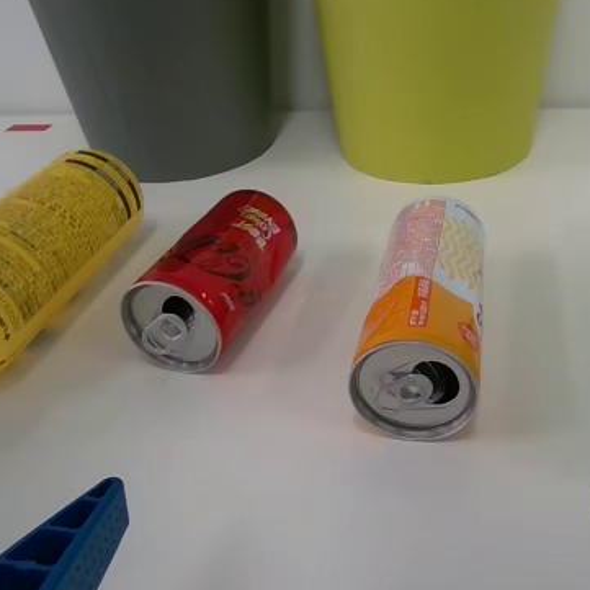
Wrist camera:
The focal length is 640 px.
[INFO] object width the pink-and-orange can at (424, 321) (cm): 5
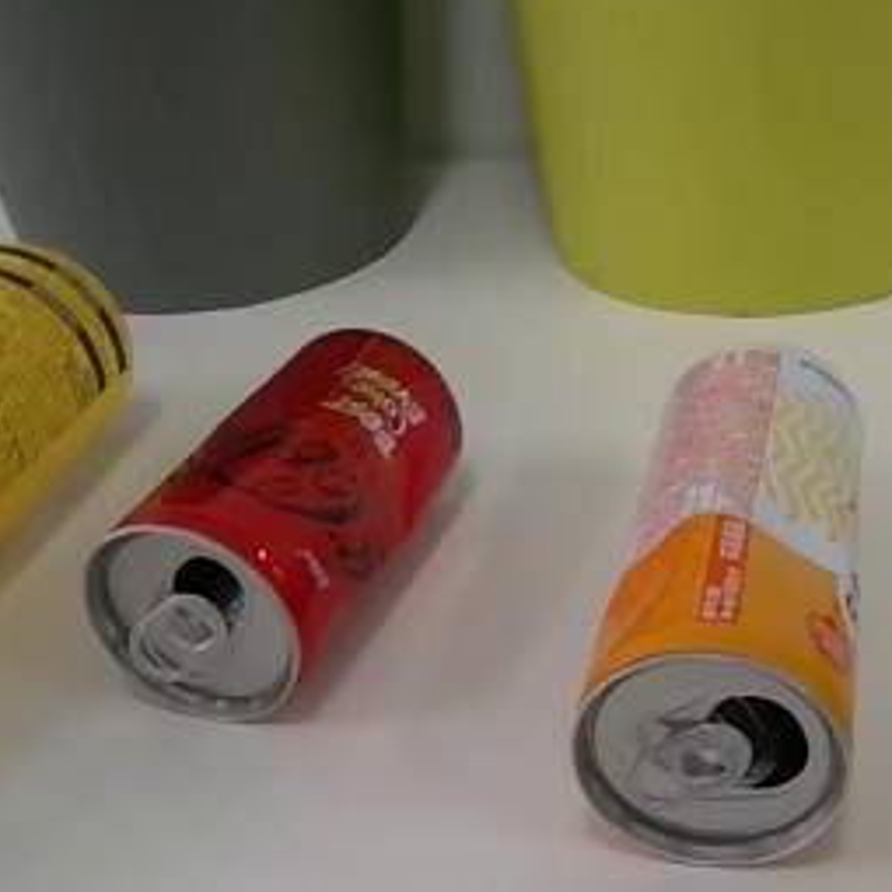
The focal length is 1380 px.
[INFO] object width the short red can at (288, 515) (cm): 5
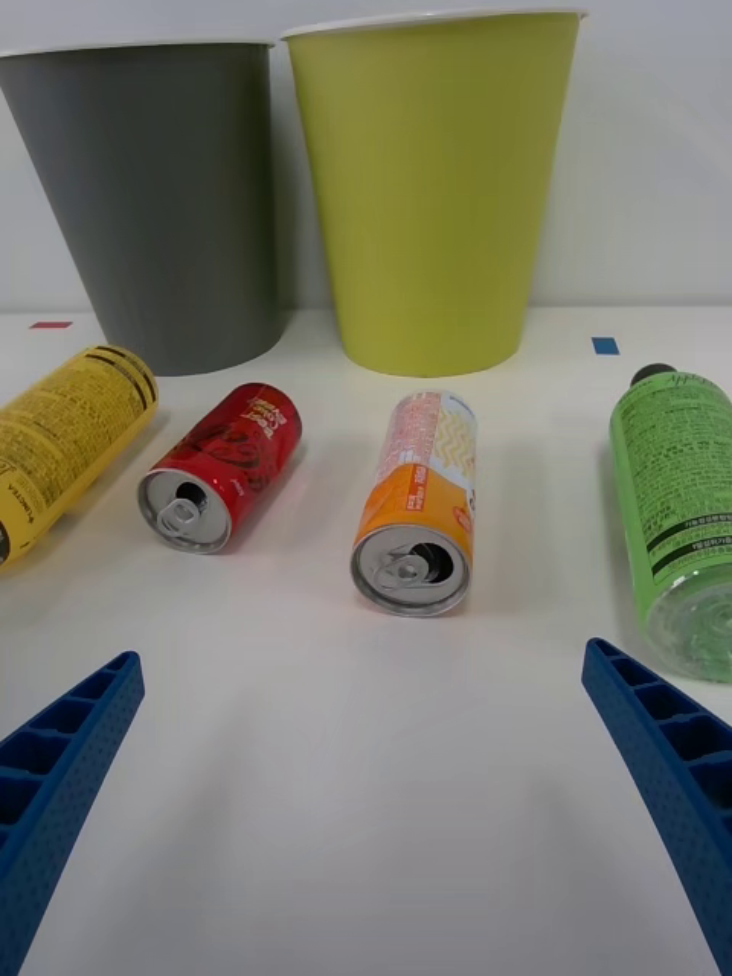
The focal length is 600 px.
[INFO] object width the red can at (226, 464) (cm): 5
